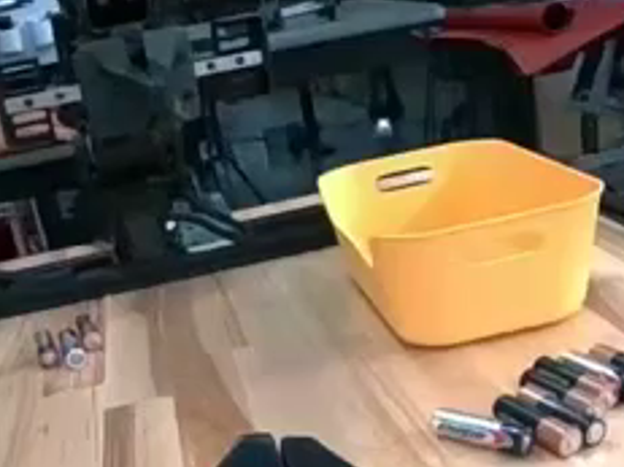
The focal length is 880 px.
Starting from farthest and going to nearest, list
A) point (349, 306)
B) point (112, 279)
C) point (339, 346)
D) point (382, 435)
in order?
point (112, 279) > point (349, 306) > point (339, 346) > point (382, 435)

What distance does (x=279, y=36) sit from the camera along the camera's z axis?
1173mm

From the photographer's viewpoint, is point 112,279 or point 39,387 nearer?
point 39,387

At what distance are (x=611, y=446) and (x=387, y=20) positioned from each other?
895 mm

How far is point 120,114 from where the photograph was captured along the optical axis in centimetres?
58.1

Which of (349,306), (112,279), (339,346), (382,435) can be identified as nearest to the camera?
(382,435)

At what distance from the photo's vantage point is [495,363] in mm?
522

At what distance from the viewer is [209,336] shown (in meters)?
0.627

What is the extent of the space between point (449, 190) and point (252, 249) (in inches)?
6.92

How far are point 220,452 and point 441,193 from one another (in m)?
0.321

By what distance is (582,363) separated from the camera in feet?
1.594

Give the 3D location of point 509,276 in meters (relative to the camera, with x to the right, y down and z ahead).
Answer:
(0.113, 0.027, 0.530)

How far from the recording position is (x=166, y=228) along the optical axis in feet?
2.565

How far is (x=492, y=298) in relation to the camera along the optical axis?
535 mm

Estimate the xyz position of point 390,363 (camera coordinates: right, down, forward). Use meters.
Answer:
(0.046, 0.080, 0.542)

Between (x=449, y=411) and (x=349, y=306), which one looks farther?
(x=349, y=306)

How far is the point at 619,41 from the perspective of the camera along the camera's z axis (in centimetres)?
277.0

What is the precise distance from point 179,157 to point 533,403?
15.90 inches

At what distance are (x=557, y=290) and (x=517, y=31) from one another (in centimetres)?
222.0

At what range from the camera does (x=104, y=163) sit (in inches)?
28.11

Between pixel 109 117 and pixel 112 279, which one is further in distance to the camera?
pixel 112 279

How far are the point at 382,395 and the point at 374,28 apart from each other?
76.3 cm

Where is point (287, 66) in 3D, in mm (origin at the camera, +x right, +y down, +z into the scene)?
(-36, -212, 1158)
